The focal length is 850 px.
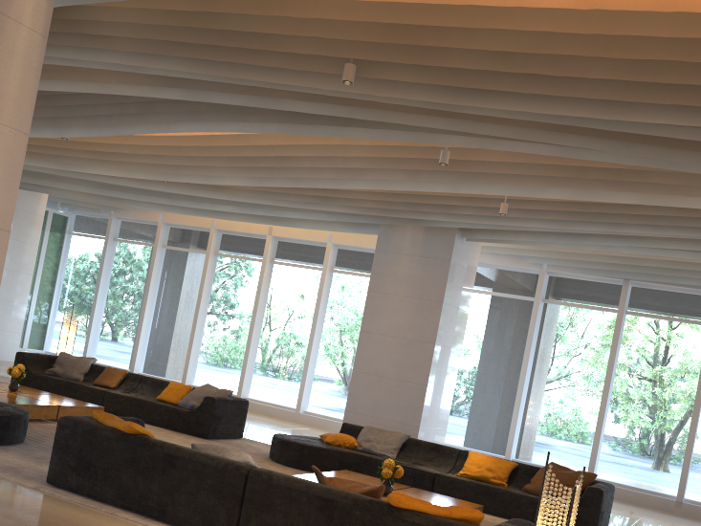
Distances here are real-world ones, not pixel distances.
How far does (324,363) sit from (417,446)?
5.71 metres

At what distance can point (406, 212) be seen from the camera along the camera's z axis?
11.9 m

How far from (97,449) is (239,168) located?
586 centimetres

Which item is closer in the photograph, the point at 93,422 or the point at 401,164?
the point at 93,422

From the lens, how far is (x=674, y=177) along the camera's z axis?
822 centimetres

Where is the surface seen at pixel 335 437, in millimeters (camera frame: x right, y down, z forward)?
(-192, 2195, 10530)

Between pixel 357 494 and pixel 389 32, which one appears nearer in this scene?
pixel 357 494

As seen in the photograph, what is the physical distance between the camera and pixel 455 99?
257 inches

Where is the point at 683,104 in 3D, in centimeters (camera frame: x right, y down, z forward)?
(224, -106, 588)

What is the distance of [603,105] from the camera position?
6225mm

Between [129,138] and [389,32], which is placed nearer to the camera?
[389,32]

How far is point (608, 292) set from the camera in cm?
1413

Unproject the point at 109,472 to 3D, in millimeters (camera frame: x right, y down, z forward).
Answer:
(-1860, 1615, 6397)

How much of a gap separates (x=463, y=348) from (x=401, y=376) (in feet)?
8.99

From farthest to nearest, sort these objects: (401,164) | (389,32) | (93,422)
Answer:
(401,164) > (93,422) > (389,32)

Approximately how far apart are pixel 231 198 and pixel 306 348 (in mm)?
4159

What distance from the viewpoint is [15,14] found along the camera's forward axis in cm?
528

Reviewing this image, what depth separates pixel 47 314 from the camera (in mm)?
18967

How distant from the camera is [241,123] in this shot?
28.7 feet

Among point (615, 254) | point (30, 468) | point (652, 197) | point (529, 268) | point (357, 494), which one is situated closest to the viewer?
point (357, 494)

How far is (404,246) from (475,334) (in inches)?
114

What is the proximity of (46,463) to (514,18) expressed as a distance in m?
5.44

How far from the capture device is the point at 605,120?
6.45 m
